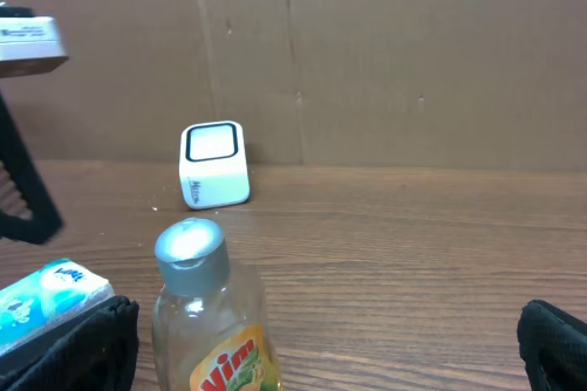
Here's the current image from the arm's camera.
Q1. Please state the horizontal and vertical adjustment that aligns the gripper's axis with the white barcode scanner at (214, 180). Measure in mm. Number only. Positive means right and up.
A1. (-168, -143)

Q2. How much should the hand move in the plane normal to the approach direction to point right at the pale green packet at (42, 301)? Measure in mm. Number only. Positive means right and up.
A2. (-167, -80)

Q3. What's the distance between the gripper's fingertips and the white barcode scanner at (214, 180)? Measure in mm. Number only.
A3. 449

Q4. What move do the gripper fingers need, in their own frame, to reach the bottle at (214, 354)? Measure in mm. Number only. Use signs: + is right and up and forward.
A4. (-58, -78, 56)

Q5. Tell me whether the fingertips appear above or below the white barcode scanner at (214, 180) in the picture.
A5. below

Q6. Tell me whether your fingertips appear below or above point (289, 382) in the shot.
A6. above

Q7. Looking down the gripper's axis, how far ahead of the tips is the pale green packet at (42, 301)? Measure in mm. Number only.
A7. 91

